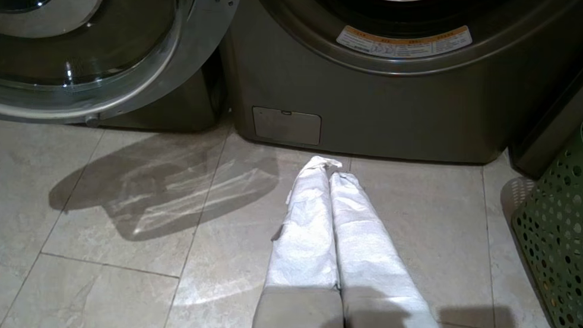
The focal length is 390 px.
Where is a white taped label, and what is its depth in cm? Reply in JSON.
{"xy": [375, 45], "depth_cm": 71.3}
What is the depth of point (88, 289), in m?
0.809
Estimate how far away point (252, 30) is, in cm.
69.0
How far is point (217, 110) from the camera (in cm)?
100.1
